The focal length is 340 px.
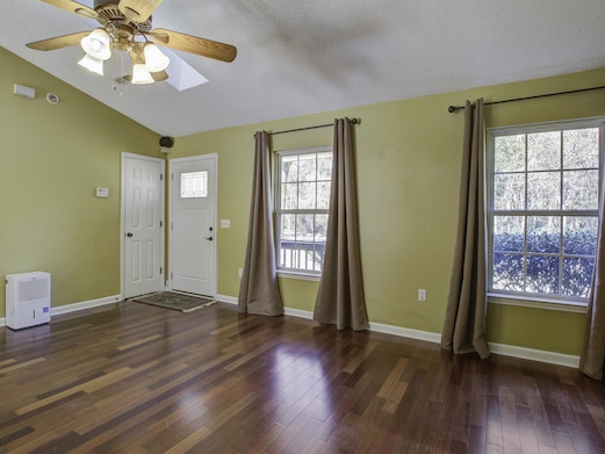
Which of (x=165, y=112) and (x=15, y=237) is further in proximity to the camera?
(x=165, y=112)

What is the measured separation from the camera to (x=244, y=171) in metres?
4.66

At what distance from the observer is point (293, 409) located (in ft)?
7.31

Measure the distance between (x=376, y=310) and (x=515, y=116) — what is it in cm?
232

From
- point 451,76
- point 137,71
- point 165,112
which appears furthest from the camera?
point 165,112

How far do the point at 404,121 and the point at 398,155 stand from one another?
0.36 meters

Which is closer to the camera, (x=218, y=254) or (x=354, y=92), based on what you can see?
(x=354, y=92)

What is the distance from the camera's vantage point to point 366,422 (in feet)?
6.93

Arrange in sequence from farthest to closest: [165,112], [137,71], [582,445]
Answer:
[165,112]
[137,71]
[582,445]

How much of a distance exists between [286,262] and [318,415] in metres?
2.43

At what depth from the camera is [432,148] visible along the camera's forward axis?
11.4ft

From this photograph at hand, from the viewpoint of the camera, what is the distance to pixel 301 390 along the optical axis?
247 centimetres

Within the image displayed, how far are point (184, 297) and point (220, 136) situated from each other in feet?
8.07

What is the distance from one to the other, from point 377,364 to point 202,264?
3123mm

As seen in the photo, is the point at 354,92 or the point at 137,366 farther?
the point at 354,92

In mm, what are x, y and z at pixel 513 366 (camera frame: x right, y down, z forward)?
(1794, 1186, 2993)

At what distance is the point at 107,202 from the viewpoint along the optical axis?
4635 mm

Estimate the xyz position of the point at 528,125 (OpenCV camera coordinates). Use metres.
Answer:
(2.03, -0.91, 3.13)

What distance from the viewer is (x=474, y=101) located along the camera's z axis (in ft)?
10.7

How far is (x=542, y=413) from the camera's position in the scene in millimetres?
2293

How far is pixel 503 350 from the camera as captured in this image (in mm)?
3211

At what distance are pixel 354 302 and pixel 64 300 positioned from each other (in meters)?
3.63

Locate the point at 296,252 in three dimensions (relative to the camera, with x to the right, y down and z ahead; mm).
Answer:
(-86, 328, 4391)
